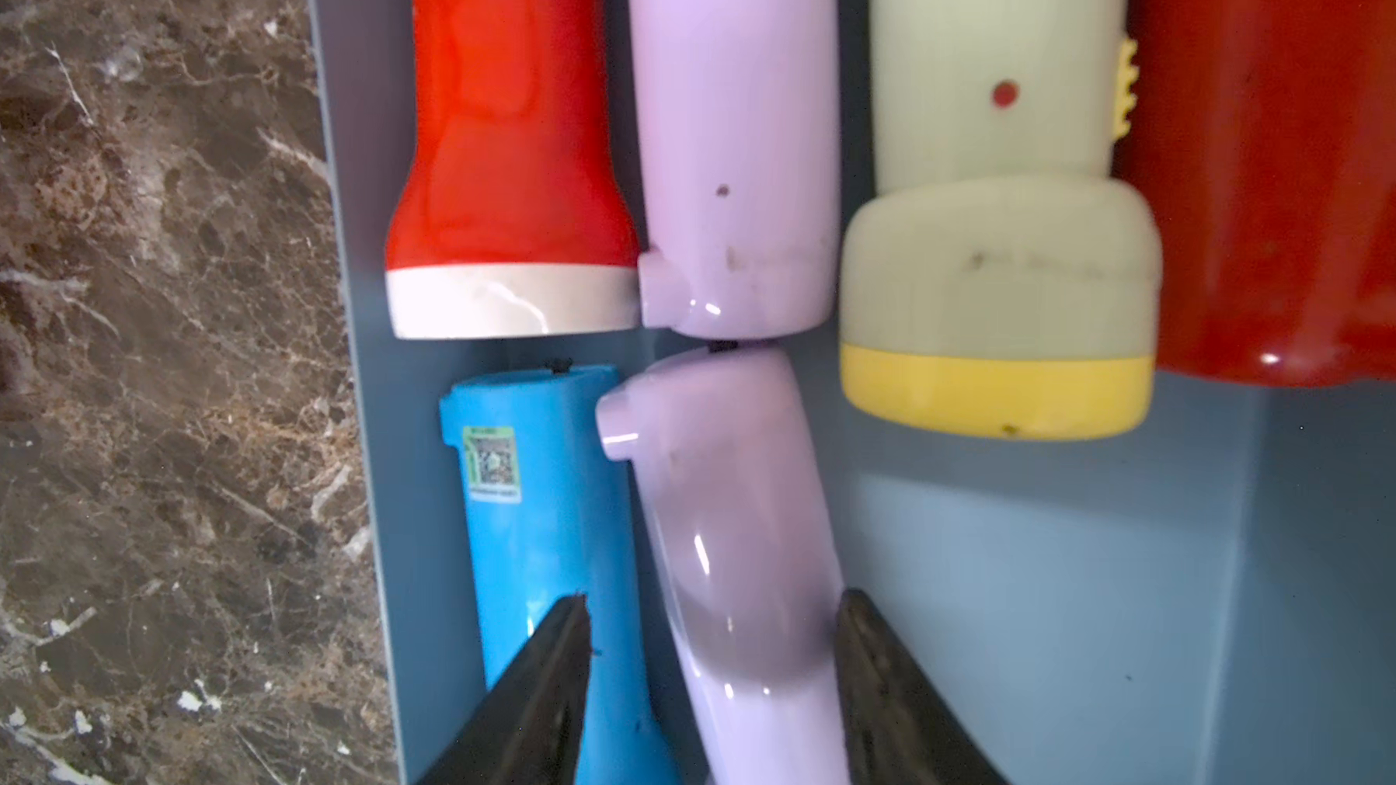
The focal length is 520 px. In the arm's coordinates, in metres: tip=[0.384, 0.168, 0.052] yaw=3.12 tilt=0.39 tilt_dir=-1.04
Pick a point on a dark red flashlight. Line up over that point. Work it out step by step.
Dark red flashlight: pixel (1273, 144)
Spot straight below the gripper: (712, 623)
Error right in the picture ≈ 0.078 m
Error up in the picture ≈ 0.077 m
Picture right, in the arm's axes = (cos(yaw), sin(yaw)) = (cos(3.12), sin(3.12)) = (-1.000, 0.022)
Picture up, in the arm's axes = (-sin(yaw), cos(yaw)) = (-0.022, -1.000)
Move = error right × picture right + error up × picture up = 0.078 × (-1.000, 0.022) + 0.077 × (-0.022, -1.000) = (-0.080, -0.075) m
New position = tip + move = (0.384, 0.168) + (-0.080, -0.075) = (0.304, 0.093) m
Distance to move = √((-0.080)² + (-0.075)²) = 0.110 m
Already lined up (within 0.02 m)? 0.110 ≥ 0.02, so no
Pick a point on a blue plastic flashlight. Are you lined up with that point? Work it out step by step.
Blue plastic flashlight: pixel (547, 508)
Spot straight below the gripper: (712, 623)
Error right in the picture ≈ -0.037 m
Error up in the picture ≈ 0.013 m
Picture right, in the arm's axes = (cos(yaw), sin(yaw)) = (cos(3.12), sin(3.12)) = (-1.000, 0.022)
Picture up, in the arm's axes = (-sin(yaw), cos(yaw)) = (-0.022, -1.000)
Move = error right × picture right + error up × picture up = -0.037 × (-1.000, 0.022) + 0.013 × (-0.022, -1.000) = (0.037, -0.014) m
New position = tip + move = (0.384, 0.168) + (0.037, -0.014) = (0.421, 0.154) m
Distance to move = √(0.037² + (-0.014)²) = 0.040 m
Lined up (within 0.02 m)? 0.040 ≥ 0.02, so no
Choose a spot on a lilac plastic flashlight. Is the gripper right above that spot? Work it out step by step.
Lilac plastic flashlight: pixel (733, 104)
Spot straight below the gripper: (712, 623)
Error right in the picture ≈ 0.003 m
Error up in the picture ≈ 0.084 m
Picture right, in the arm's axes = (cos(yaw), sin(yaw)) = (cos(3.12), sin(3.12)) = (-1.000, 0.022)
Picture up, in the arm's axes = (-sin(yaw), cos(yaw)) = (-0.022, -1.000)
Move = error right × picture right + error up × picture up = 0.003 × (-1.000, 0.022) + 0.084 × (-0.022, -1.000) = (-0.005, -0.084) m
New position = tip + move = (0.384, 0.168) + (-0.005, -0.084) = (0.379, 0.084) m
Distance to move = √((-0.005)² + (-0.084)²) = 0.084 m
Lined up (within 0.02 m)? 0.084 ≥ 0.02, so no
